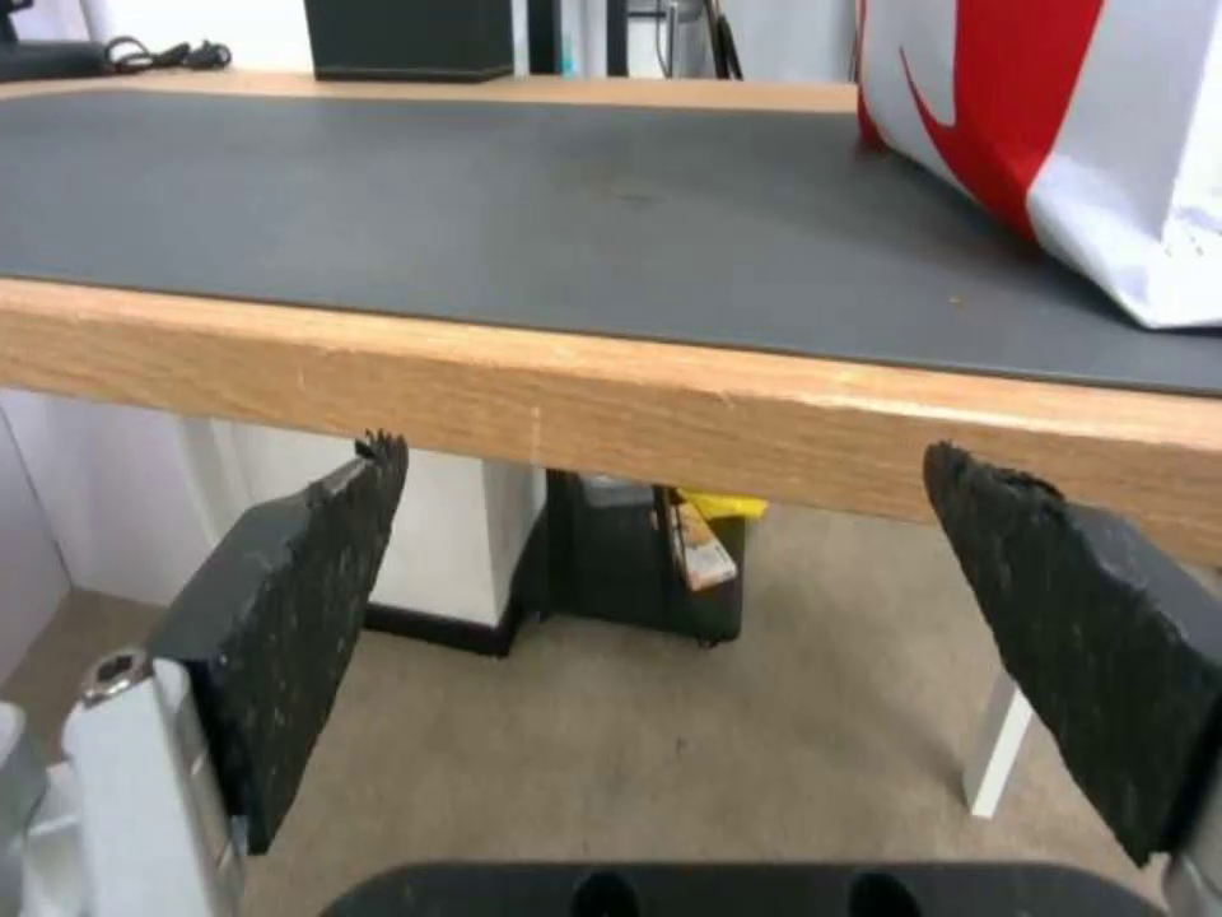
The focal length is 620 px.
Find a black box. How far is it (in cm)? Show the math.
Location: (363, 40)
Edge pixels: (311, 40), (512, 40)
Span in the image = 512 − 311 = 201 px
Physical span ≈ 22.8 cm
Distance = focal length × physical span ÷ span in the image = 620 × 22.8 ÷ 201 = 70.3 cm
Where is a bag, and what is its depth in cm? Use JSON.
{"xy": [1071, 112], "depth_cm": 18.0}
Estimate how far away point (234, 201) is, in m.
0.304
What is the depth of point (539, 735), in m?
1.063
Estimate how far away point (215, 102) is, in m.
0.578
